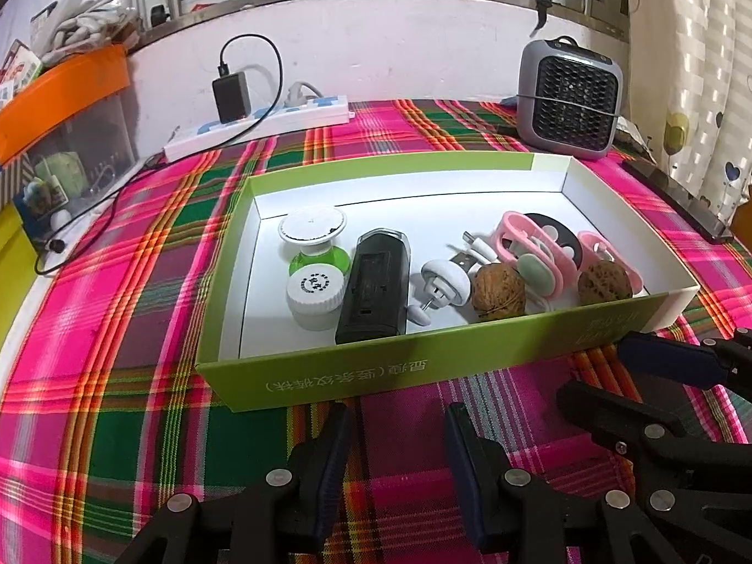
Query: What distance separates the white power strip from the camera? Round it.
Result: The white power strip is at a depth of 0.35 m.
Query: How far off is the round white cap at (315, 290) from whoever took this picture? Round it.
Result: As far as I can tell, the round white cap at (315, 290) is 0.14 m from the camera.
Query: How far is the round white cap at (315, 290) to the white power strip at (330, 109)? Round it.
Result: distance from the round white cap at (315, 290) to the white power strip at (330, 109) is roughly 0.33 m
